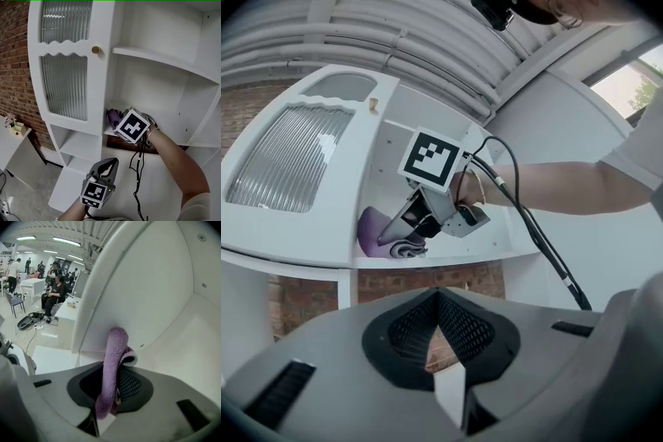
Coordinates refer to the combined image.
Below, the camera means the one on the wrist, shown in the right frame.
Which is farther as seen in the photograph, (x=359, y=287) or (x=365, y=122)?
(x=359, y=287)

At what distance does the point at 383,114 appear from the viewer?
0.798 feet

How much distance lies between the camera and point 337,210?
0.460ft

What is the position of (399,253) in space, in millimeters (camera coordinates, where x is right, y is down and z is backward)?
(-66, 50, -193)

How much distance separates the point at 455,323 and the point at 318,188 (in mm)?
217

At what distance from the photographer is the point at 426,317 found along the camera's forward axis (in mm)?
86

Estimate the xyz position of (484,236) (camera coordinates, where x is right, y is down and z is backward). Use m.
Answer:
(0.154, 0.058, -0.456)

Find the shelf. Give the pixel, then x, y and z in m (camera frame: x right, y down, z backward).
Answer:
(448, 261), at (0.012, 0.073, -0.229)

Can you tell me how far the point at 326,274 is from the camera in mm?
124

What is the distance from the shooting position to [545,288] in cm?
47.3

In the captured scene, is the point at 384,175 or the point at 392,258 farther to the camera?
the point at 384,175

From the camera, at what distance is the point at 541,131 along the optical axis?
0.78 metres

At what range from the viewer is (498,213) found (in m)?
0.42

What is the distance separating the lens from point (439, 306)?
9.7 cm

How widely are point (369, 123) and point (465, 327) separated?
1.115 ft

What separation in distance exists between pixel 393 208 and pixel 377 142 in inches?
9.04

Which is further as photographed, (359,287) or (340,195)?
(359,287)

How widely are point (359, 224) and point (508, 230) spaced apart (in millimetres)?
392
